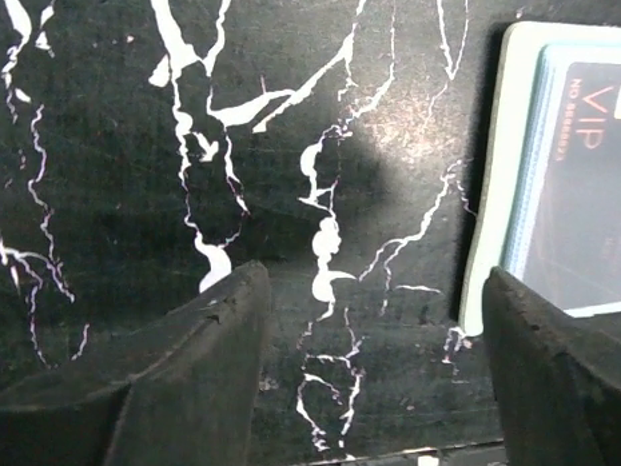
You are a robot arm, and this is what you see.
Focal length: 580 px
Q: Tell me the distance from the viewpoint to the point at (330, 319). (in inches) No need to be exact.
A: 7in
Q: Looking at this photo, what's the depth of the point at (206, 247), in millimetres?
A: 170mm
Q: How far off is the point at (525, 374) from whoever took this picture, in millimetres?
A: 99mm
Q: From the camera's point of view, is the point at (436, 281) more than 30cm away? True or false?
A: false
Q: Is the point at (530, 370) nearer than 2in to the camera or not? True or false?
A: false
